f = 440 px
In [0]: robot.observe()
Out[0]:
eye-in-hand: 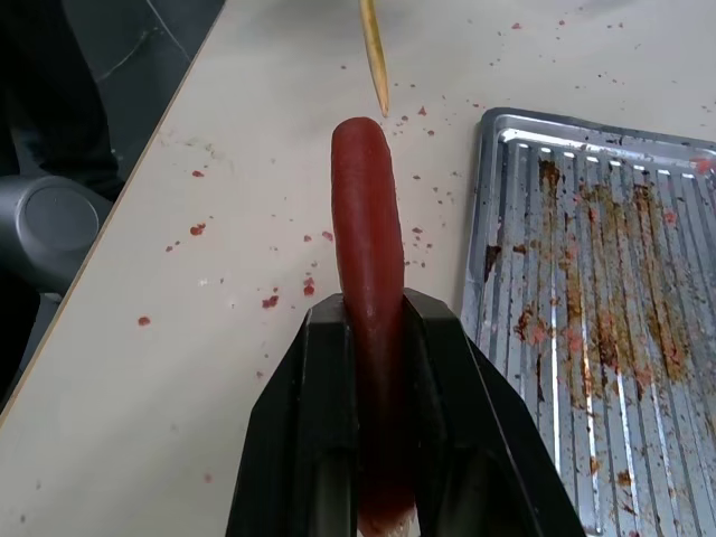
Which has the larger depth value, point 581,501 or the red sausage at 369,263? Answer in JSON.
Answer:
{"answer": "point 581,501"}
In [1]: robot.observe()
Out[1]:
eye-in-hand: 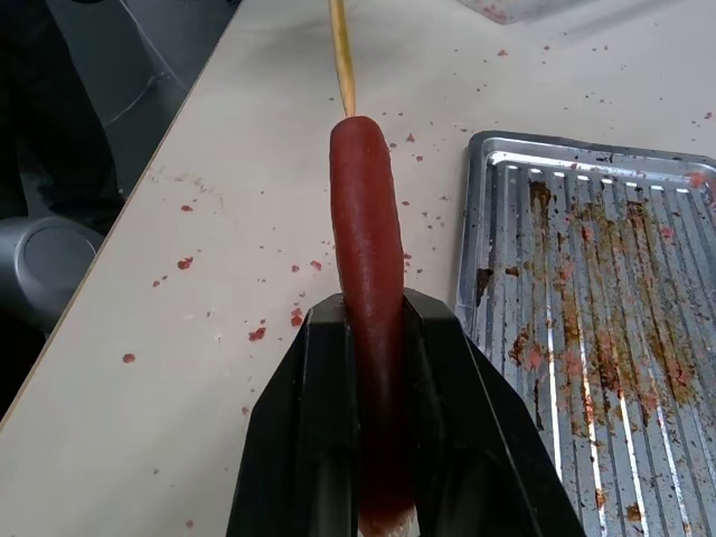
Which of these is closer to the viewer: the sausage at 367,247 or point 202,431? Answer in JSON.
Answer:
{"answer": "sausage at 367,247"}
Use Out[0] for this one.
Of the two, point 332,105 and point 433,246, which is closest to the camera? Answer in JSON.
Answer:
{"answer": "point 433,246"}
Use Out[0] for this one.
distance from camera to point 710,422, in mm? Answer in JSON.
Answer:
{"answer_mm": 167}
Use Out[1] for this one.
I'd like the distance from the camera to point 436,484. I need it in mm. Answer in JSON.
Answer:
{"answer_mm": 60}
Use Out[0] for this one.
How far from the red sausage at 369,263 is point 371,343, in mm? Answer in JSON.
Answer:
{"answer_mm": 16}
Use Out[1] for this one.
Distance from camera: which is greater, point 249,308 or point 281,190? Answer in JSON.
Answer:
{"answer": "point 281,190"}
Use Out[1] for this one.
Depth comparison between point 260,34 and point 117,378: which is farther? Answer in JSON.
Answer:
{"answer": "point 260,34"}
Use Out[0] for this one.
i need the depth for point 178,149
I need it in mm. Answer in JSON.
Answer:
{"answer_mm": 237}
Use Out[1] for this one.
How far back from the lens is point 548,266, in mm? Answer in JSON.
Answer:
{"answer_mm": 202}
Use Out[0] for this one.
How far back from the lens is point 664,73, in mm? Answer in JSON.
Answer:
{"answer_mm": 293}
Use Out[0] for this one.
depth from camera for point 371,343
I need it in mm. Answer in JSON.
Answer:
{"answer_mm": 80}
